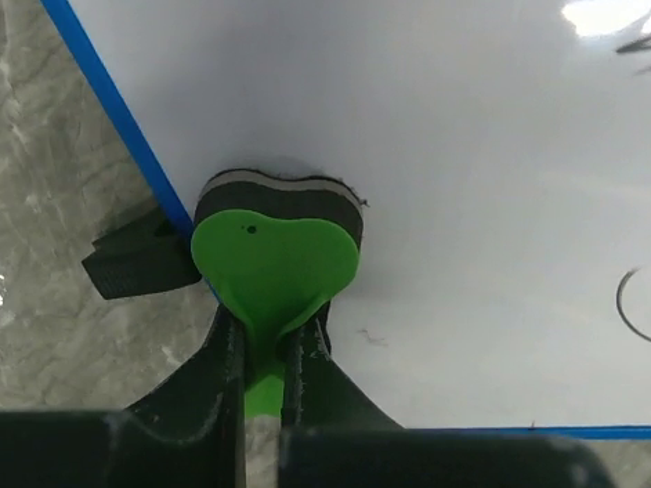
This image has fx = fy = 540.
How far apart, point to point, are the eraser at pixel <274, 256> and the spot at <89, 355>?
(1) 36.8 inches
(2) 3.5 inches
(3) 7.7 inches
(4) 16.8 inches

2

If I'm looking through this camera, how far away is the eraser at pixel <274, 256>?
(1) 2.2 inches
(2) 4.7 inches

2

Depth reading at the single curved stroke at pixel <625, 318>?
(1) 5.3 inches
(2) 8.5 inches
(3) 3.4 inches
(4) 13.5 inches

1

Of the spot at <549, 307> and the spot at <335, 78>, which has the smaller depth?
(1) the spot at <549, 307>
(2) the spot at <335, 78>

2

